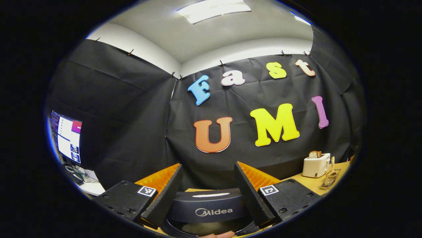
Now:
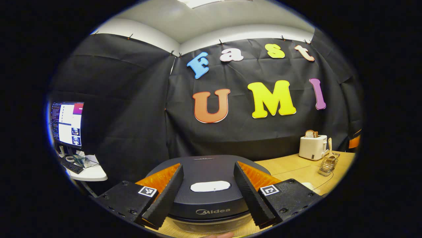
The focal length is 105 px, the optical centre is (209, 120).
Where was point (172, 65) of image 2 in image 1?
[173, 88]
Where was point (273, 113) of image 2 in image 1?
[276, 140]
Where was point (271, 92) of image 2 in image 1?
[274, 117]
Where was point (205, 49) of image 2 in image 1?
[206, 71]
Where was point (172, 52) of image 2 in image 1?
[173, 74]
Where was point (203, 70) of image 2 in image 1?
[204, 96]
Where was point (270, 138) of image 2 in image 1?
[274, 164]
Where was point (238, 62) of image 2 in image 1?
[240, 86]
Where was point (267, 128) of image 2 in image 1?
[270, 154]
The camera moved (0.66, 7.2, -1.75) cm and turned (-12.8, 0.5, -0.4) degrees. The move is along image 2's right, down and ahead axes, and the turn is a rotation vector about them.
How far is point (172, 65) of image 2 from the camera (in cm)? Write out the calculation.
In image 1: (173, 88)
Lens distortion: too large to triangulate
Depth by eye ~ 104.6 cm
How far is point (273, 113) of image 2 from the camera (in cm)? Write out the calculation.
In image 1: (276, 140)
Lens distortion: too large to triangulate
Depth by eye ~ 64.9 cm
